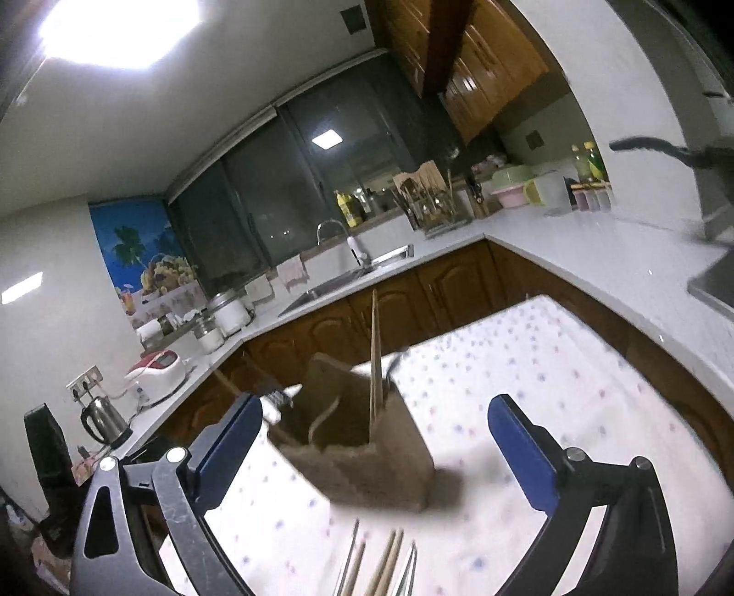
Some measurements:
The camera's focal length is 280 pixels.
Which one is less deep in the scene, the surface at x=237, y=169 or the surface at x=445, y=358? The surface at x=445, y=358
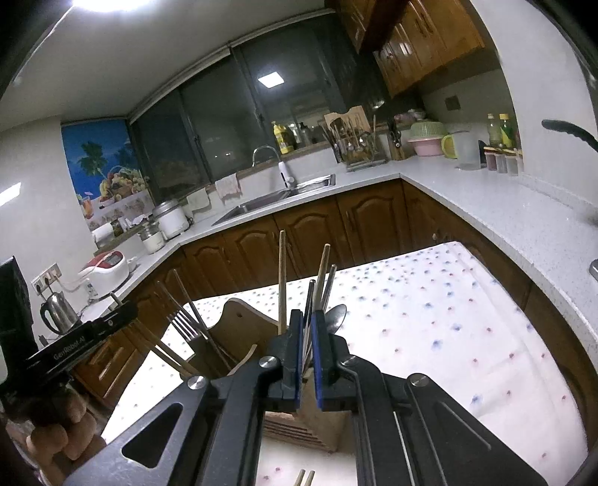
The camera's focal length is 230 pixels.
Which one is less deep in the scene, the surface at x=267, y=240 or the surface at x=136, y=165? The surface at x=267, y=240
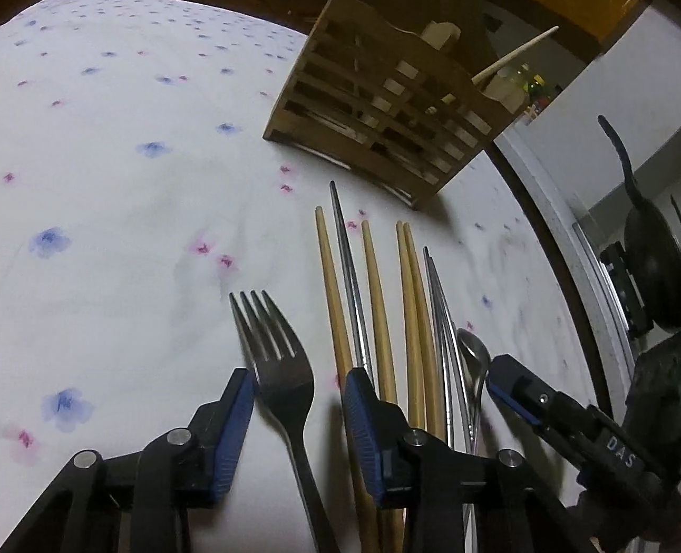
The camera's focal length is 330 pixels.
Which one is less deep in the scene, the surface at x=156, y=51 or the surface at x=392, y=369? The surface at x=392, y=369
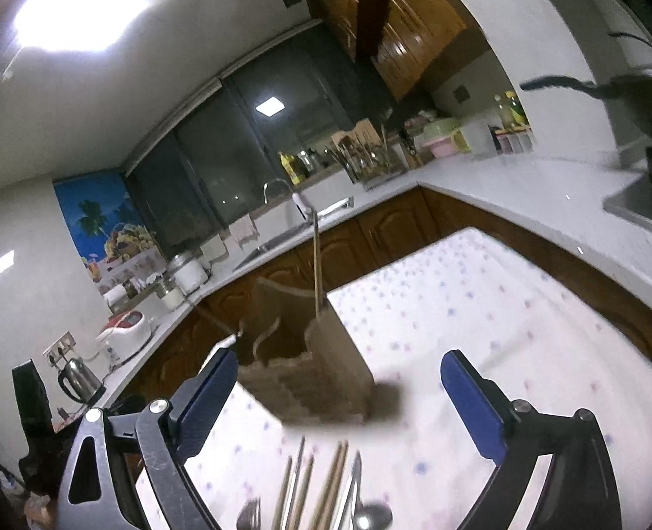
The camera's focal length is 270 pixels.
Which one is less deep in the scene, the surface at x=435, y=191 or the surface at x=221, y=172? The surface at x=435, y=191
